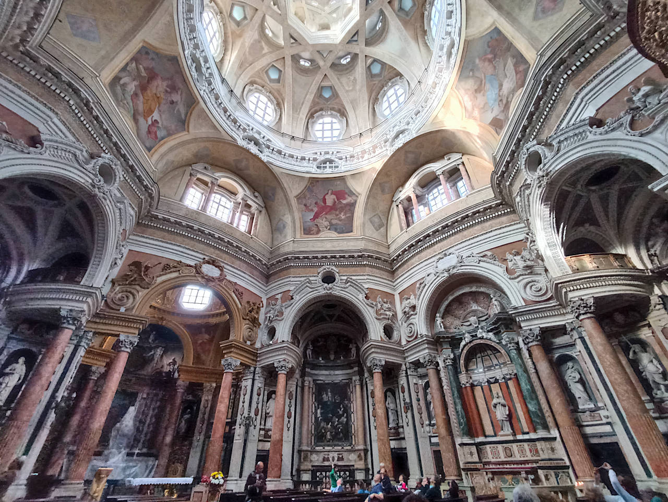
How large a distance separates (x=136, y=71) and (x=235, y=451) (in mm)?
14759

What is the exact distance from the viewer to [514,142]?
11.3 meters

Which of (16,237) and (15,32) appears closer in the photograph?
(15,32)

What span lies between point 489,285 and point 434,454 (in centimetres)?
679

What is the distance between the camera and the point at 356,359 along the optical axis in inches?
667

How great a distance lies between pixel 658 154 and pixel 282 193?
1494 centimetres

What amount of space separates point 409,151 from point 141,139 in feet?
41.0

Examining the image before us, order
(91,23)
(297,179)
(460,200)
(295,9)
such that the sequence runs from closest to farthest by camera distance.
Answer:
(91,23) → (460,200) → (297,179) → (295,9)

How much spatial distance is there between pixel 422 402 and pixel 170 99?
1632 cm

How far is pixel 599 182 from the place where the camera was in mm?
10781

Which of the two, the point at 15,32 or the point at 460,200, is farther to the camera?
the point at 460,200

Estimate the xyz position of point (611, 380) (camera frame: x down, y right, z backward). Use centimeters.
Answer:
(341, 731, -867)

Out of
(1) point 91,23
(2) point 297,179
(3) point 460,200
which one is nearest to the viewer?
(1) point 91,23

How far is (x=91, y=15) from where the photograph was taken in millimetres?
10352

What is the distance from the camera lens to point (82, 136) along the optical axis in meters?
10.4

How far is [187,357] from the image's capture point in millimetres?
18812

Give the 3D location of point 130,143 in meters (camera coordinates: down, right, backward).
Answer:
(-3.92, -7.42, -12.04)

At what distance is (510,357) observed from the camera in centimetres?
1177

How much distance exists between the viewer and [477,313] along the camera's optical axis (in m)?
13.5

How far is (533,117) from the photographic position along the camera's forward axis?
10.6m

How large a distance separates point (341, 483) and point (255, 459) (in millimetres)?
3494

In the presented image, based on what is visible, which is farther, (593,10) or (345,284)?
(345,284)

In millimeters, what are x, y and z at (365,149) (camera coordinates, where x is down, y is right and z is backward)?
(-5860, 1793, -19031)
